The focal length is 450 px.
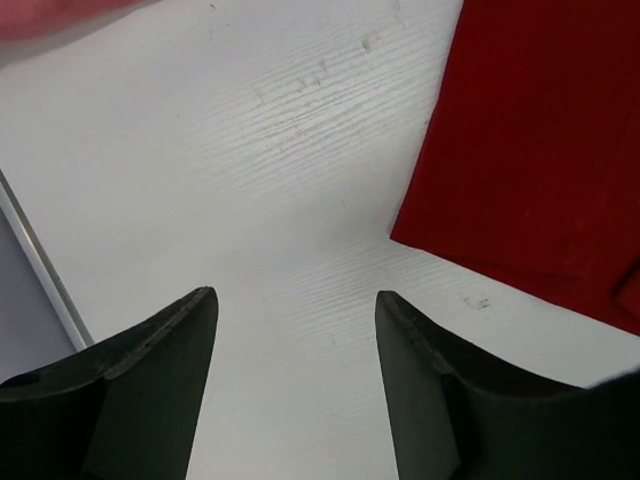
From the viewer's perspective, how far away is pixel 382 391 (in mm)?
336

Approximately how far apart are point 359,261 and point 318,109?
10.8cm

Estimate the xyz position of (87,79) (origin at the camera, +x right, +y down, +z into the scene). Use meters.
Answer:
(-0.163, -0.113, 0.310)

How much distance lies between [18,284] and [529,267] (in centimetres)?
38.8

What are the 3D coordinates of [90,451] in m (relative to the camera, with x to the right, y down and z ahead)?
(-0.035, 0.032, 0.066)

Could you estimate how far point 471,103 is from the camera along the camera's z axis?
0.285 meters

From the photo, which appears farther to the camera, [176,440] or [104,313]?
[104,313]

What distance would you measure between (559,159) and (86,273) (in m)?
0.346

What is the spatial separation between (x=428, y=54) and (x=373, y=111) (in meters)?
0.049

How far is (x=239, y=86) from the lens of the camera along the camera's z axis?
0.301 meters

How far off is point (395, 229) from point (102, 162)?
21.5 cm

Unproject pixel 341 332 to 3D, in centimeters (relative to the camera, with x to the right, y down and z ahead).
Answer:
(1.6, 6.8, 33.0)

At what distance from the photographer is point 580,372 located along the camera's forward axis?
318mm

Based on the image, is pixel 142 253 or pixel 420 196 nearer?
pixel 420 196

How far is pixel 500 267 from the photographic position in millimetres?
306

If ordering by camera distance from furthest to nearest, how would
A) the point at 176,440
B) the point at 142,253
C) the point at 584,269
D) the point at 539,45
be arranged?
the point at 142,253 > the point at 584,269 > the point at 539,45 > the point at 176,440

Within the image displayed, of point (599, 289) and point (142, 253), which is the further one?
point (142, 253)

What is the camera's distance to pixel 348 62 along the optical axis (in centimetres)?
29.2

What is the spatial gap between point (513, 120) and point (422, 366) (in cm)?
24.1

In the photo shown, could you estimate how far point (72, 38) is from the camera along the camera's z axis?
30.5 cm

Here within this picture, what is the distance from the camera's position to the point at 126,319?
34.5 cm

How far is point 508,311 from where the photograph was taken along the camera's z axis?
31.4 cm

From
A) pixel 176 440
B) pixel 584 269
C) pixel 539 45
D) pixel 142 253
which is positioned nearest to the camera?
pixel 176 440
